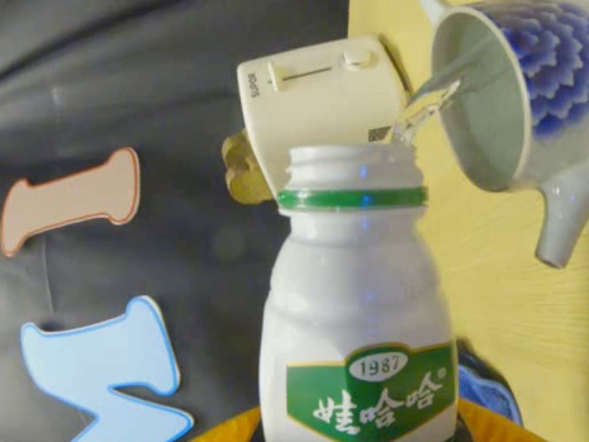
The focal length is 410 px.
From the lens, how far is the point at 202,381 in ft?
1.772

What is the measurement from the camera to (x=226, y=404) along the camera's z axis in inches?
20.98

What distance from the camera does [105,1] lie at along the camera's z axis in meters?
0.551

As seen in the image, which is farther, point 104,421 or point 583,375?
point 104,421

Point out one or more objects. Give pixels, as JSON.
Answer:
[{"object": "tipped water bottle", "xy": [359, 364]}, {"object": "open teapot", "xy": [576, 98]}]

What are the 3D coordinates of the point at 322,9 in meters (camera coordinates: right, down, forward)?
(0.035, -0.409, 0.602)

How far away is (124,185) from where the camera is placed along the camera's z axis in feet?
2.081

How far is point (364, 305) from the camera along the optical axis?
83mm

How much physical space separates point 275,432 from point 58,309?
0.642 m

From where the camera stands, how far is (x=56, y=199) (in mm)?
647

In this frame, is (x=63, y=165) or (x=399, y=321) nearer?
(x=399, y=321)

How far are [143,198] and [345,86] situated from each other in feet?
1.313

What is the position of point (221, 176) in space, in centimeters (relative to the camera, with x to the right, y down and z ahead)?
(-11.4, -7.7, 61.2)

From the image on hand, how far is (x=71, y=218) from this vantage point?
25.05 inches

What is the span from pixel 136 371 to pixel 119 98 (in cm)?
52.8

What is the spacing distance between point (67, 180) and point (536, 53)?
2.433 ft

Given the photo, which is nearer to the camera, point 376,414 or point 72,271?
point 376,414

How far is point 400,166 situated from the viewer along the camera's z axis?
3.48 inches
